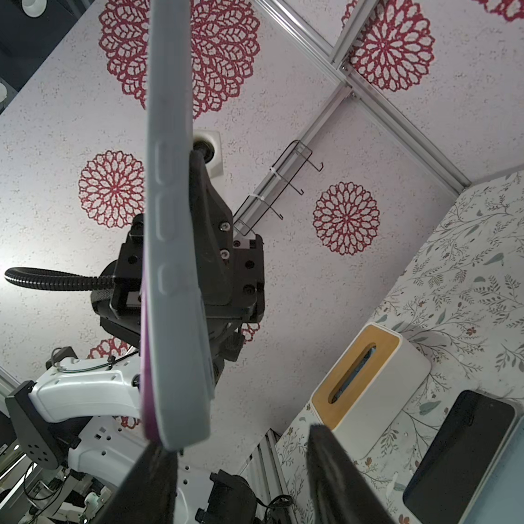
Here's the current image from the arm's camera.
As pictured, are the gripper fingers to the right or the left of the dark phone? left
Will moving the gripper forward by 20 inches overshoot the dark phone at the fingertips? Yes.
